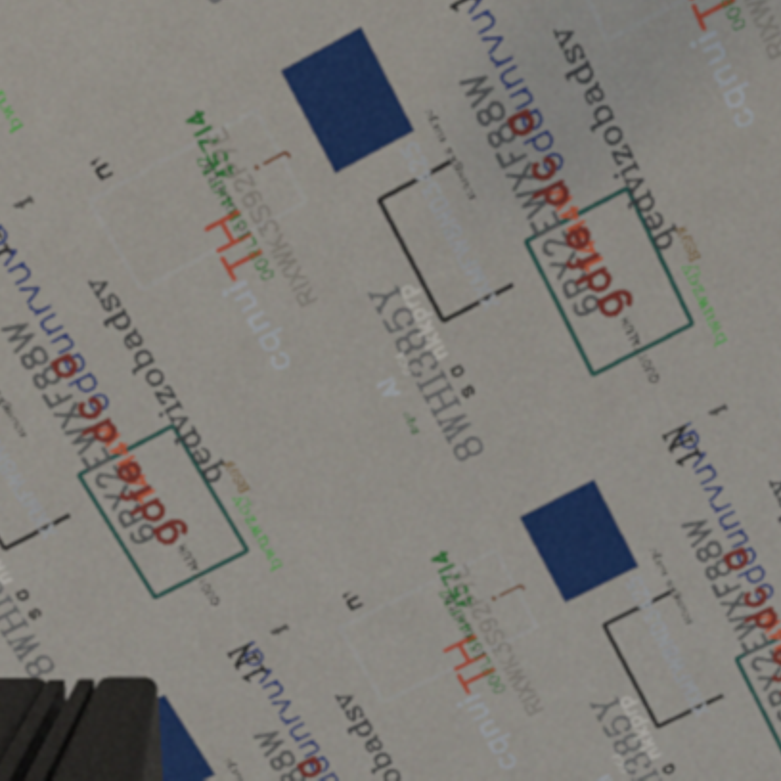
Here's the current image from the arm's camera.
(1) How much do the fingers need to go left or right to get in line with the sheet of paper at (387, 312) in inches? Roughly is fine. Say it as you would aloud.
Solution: right: one inch
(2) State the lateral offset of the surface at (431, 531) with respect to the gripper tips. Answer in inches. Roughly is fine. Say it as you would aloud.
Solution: right: one inch
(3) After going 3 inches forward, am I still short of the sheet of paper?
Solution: no
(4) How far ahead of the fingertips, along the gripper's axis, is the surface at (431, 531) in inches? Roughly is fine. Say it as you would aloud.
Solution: two inches
